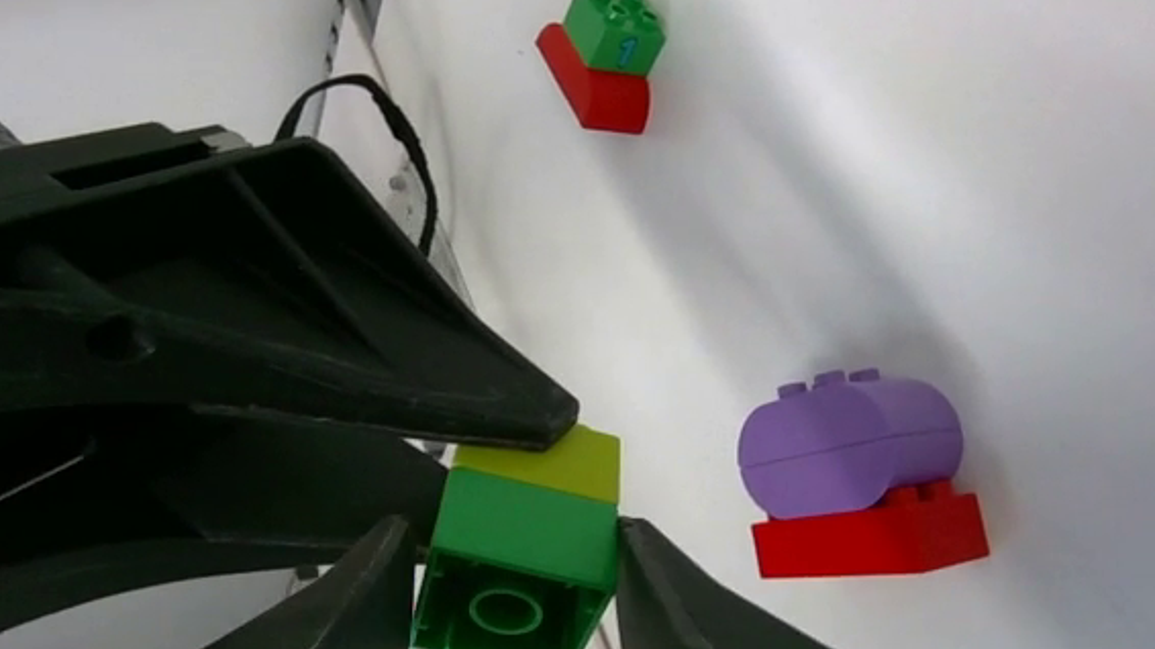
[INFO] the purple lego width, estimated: 42 millimeters
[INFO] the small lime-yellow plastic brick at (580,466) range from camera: 151 millimeters
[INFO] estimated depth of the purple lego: 245 millimeters
